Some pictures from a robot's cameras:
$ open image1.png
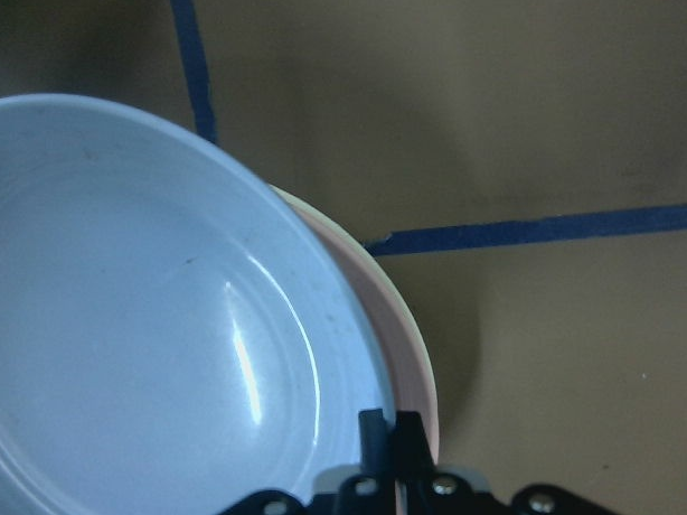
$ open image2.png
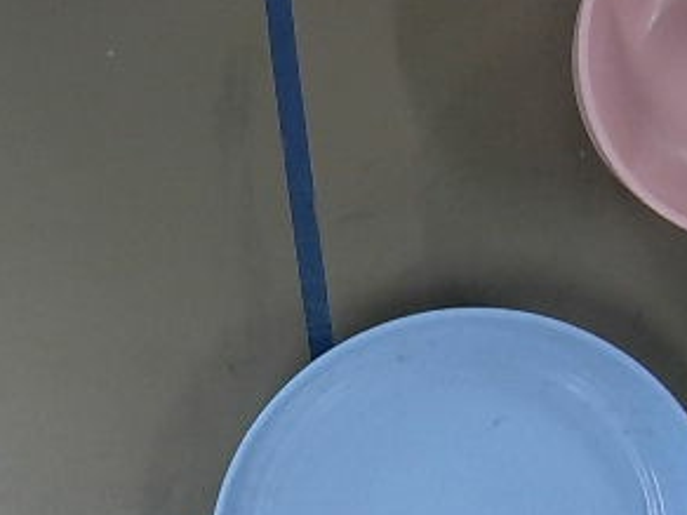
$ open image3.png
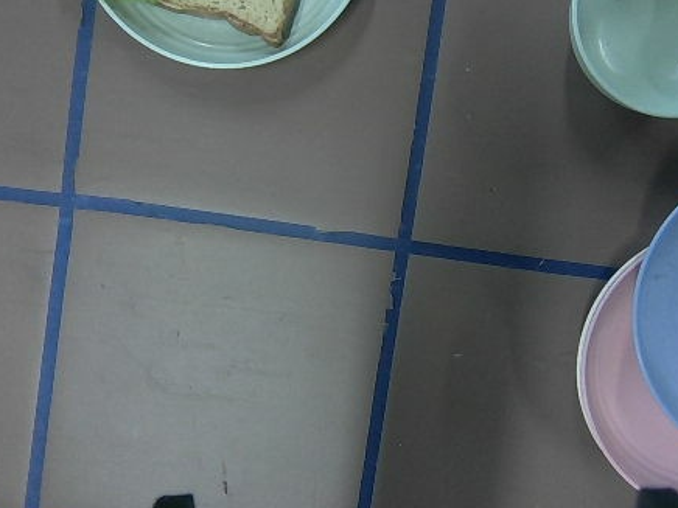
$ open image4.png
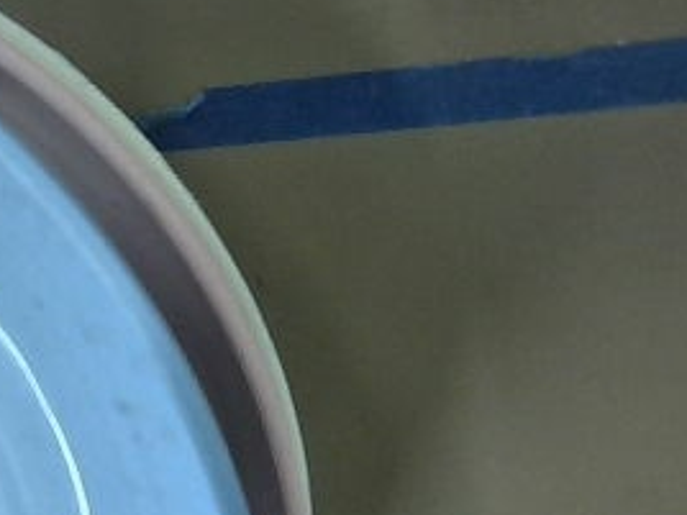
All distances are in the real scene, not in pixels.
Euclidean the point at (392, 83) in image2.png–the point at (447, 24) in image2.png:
3.3 cm
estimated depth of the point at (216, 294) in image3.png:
52.6 cm
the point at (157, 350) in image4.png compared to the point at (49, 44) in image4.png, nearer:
the point at (157, 350) in image4.png
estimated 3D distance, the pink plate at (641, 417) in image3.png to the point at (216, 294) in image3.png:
32.3 cm
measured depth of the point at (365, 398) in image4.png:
20.8 cm
